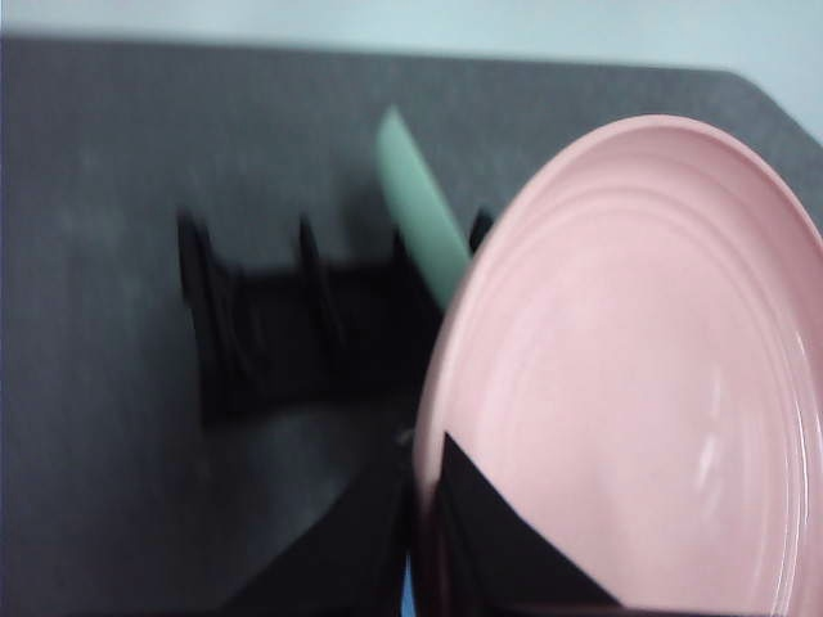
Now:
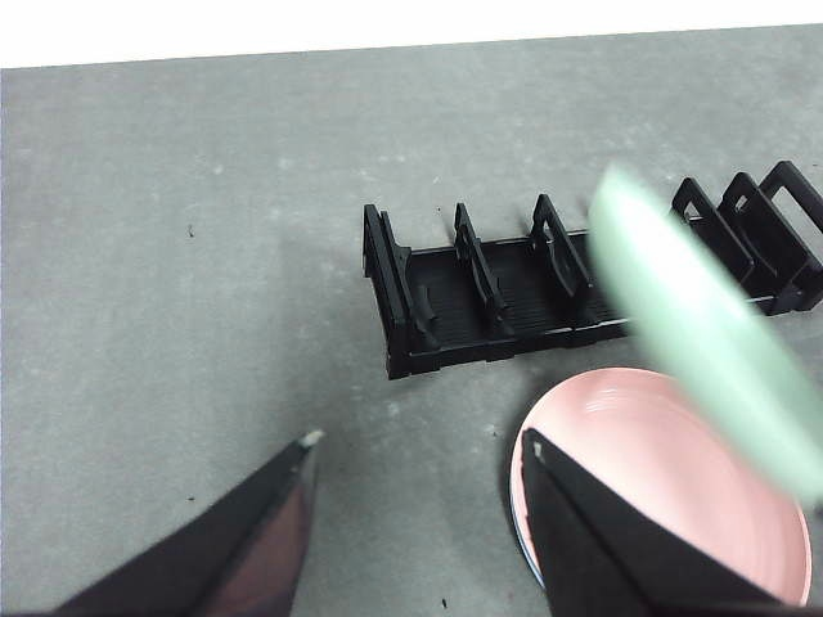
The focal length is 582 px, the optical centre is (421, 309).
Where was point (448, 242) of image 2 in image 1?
[292, 262]
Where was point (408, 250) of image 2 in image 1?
[238, 271]
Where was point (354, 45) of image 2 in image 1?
[193, 30]
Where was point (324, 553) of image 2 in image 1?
out of view
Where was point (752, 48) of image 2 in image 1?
[613, 80]
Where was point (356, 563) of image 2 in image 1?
out of view
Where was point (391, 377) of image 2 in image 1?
[206, 428]
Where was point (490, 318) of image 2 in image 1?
[334, 355]
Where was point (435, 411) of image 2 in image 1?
[260, 471]
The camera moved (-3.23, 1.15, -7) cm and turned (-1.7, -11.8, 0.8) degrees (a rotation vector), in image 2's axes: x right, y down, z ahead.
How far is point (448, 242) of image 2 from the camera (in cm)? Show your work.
Same point in image 1: (292, 262)
Lens distortion: small
Without the rotation = (292, 262) rotated by (1.7, 11.8, -0.8) degrees = (413, 247)
Shift in x = 413 - 448 = -35 px
Pixels from centre = 413 - 421 = -8 px
Depth = (focal length · move right - pixels from centre · move ahead) / shift = (582 · (-3.23) - (-8) · (-7)) / (-35) = (-1879.86 - 56) / (-35) = -1935.86 / (-35) = 55.3 cm
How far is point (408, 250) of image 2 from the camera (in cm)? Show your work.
Same point in image 1: (238, 271)
Lens distortion: small
Without the rotation = (238, 271) rotated by (1.7, 11.8, -0.8) degrees = (363, 257)
Shift in x = 363 - 408 = -45 px
Pixels from centre = 363 - 421 = -58 px
Depth = (focal length · move right - pixels from centre · move ahead) / shift = (582 · (-3.23) - (-58) · (-7)) / (-45) = (-1879.86 - 406) / (-45) = -2285.86 / (-45) = 50.8 cm
